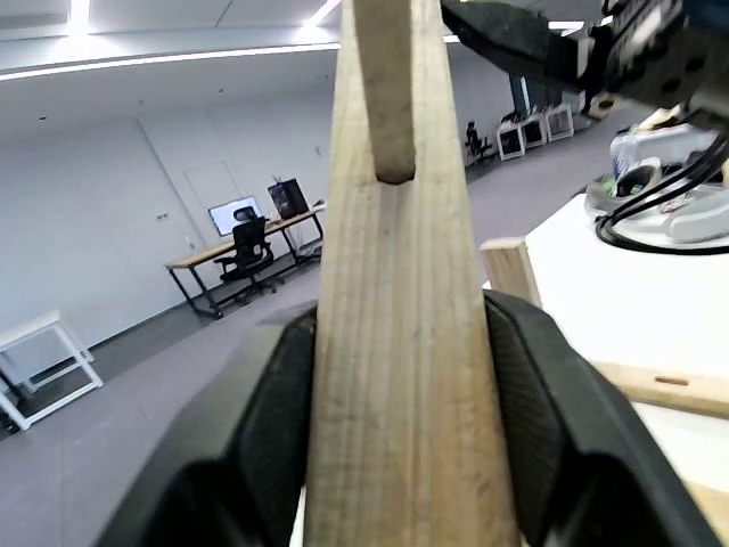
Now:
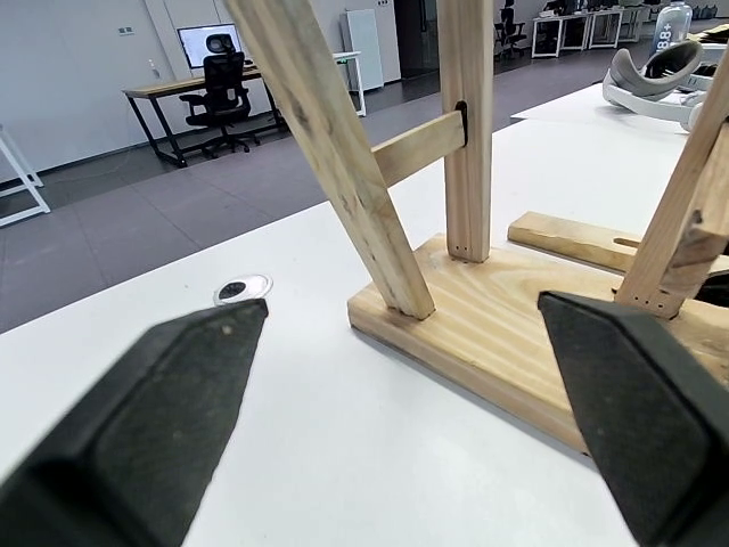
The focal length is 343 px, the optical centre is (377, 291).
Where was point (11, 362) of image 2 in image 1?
out of view
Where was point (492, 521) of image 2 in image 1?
out of view
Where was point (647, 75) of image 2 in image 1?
[619, 194]
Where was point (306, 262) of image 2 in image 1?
hidden
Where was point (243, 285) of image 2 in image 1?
hidden
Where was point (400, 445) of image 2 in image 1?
out of view
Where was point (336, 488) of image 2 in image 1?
out of view
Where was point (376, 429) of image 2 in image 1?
out of view
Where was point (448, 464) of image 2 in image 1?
out of view
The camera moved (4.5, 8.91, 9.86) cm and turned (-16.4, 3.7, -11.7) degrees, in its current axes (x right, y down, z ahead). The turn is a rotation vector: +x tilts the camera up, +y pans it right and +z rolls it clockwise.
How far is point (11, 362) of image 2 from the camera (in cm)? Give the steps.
Same point in image 1: out of view, so can't triangulate
Estimated depth: about 30.6 cm
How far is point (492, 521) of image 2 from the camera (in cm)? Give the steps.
Same point in image 1: out of view, so can't triangulate
Estimated depth: about 17.5 cm
